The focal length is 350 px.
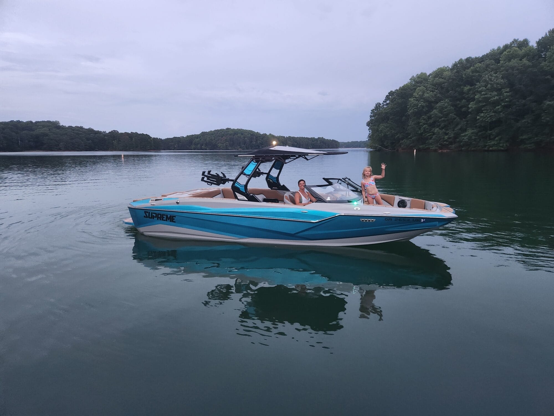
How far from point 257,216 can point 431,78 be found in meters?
79.2

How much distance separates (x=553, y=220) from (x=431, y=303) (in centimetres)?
810

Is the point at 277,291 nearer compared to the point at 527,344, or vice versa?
the point at 527,344

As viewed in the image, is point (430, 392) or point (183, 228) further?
point (183, 228)

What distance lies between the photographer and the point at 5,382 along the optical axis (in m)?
3.83

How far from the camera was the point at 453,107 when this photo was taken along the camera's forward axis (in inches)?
2611

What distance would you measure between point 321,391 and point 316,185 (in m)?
6.23

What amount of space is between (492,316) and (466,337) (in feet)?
2.95

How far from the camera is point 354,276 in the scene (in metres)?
7.02

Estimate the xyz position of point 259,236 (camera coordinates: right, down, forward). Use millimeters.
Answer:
(-455, 735, 8938)

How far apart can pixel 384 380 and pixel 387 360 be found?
379 millimetres

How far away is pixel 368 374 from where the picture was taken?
394cm

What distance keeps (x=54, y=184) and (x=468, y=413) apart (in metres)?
24.8

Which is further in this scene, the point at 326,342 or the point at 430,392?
the point at 326,342

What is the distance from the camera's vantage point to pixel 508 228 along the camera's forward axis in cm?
1009

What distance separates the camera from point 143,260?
811 centimetres

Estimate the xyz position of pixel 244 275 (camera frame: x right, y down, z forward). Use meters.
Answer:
(-0.67, 1.39, 7.15)

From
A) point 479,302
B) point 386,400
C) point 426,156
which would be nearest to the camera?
point 386,400

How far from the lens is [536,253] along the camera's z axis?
7.92 metres

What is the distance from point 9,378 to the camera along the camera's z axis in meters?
3.91

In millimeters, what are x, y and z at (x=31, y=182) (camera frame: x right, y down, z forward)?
(-16426, -1736, 23156)

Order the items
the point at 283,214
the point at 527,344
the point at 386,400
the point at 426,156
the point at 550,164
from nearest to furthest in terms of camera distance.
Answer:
the point at 386,400, the point at 527,344, the point at 283,214, the point at 550,164, the point at 426,156

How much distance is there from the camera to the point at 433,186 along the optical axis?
19.6 metres
